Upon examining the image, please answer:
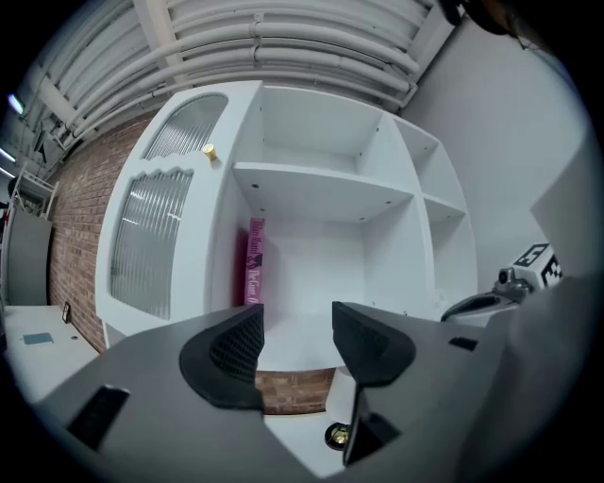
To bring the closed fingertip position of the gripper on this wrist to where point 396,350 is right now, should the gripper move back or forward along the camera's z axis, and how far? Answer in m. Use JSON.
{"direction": "back", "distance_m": 0.073}

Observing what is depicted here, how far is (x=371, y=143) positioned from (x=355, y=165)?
0.125 m

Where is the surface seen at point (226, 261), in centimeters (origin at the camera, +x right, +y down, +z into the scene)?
(-13.1, 3.9, 22.9)

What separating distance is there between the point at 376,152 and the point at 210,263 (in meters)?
0.552

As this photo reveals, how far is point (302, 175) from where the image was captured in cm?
24.8

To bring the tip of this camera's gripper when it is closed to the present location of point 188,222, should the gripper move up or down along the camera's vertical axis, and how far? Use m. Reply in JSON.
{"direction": "up", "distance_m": 0.079}

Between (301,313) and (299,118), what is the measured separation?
2.087 ft

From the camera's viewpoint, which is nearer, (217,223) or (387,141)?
(217,223)

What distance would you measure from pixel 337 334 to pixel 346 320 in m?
0.020

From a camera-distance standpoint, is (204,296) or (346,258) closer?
(204,296)

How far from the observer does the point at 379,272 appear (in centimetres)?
38.3

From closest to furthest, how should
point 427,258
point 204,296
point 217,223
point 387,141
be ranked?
point 204,296
point 217,223
point 427,258
point 387,141

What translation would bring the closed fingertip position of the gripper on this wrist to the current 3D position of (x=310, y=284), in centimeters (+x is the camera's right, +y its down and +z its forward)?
(2.1, 8.9, 32.5)

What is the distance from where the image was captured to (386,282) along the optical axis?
35.1 cm

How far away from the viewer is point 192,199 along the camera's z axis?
18.2cm

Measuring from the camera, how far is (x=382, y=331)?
0.047m

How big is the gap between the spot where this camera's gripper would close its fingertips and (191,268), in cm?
16.7

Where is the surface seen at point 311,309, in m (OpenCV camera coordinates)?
(0.032, 0.222, 0.419)

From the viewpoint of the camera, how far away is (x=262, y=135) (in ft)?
1.404

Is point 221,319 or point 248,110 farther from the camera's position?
point 248,110

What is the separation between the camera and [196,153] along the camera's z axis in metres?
0.198

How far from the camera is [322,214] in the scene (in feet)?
1.398

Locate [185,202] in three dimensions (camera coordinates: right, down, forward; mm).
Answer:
(-179, -57, 179)

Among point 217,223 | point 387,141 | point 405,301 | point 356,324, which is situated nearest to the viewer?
point 356,324

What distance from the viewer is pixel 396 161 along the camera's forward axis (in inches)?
12.56

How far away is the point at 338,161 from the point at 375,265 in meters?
0.431

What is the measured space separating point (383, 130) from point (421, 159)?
0.961 ft
